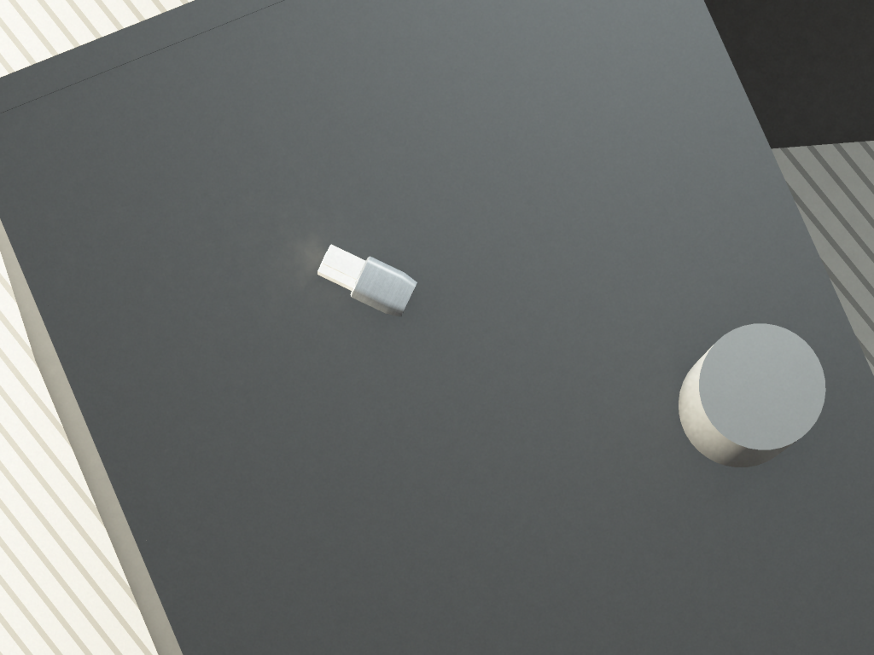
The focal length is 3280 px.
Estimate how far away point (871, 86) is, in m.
1.77
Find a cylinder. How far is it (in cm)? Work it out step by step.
Pixel: (752, 395)
Endpoints: (707, 351), (796, 440)
Apparent span = √((796 - 707)² + (440 - 351)²) = 126 px
Real span ≈ 4.6 cm
Depth = focal length · real span / apparent span = 3280 · 4.6 / 126 = 119.7 cm
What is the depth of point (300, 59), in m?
1.27
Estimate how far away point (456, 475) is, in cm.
124.8
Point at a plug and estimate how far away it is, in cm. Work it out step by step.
Pixel: (369, 281)
Endpoints: (324, 259), (409, 300)
Apparent span = √((409 - 324)² + (300 - 259)²) = 94 px
Real span ≈ 3.6 cm
Depth = focal length · real span / apparent span = 3280 · 3.6 / 94 = 125.6 cm
